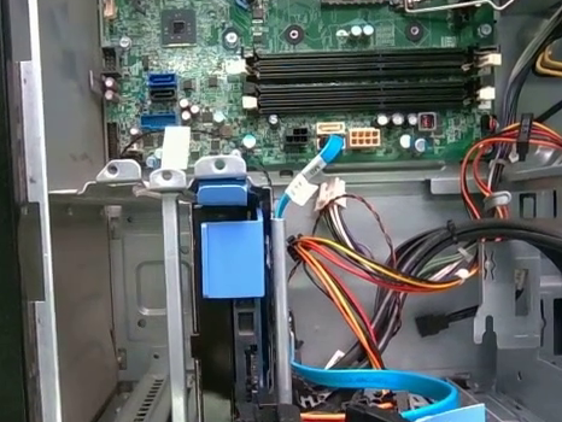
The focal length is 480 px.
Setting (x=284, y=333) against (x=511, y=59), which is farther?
(x=511, y=59)

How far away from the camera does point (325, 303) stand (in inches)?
12.54

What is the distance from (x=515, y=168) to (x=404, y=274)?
10.5 cm

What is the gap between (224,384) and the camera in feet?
0.541

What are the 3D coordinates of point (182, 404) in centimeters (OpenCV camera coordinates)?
(-3.5, 6.9, 16.4)

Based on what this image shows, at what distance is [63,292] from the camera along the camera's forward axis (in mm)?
219

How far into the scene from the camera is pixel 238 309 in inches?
6.54

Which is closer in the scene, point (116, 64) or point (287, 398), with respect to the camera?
point (287, 398)

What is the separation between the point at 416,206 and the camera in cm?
32.3

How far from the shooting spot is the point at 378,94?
0.998 ft

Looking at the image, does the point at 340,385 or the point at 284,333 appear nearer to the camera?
the point at 284,333

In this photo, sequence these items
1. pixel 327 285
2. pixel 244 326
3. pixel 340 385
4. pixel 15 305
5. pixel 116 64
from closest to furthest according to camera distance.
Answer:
pixel 15 305 → pixel 244 326 → pixel 340 385 → pixel 327 285 → pixel 116 64

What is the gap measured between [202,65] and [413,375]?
0.709 feet

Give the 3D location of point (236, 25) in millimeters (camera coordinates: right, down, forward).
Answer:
(-28, -115, 303)

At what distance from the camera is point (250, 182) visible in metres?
0.162

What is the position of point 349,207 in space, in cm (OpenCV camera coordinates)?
(4.4, -0.2, 31.6)

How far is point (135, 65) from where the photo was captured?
0.297 meters

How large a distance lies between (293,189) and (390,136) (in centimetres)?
9.0

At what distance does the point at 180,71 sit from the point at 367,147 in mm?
125

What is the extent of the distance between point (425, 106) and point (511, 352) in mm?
161

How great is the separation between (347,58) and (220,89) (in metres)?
0.081

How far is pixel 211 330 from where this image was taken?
165 millimetres

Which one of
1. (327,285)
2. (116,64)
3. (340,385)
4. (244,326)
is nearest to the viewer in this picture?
(244,326)
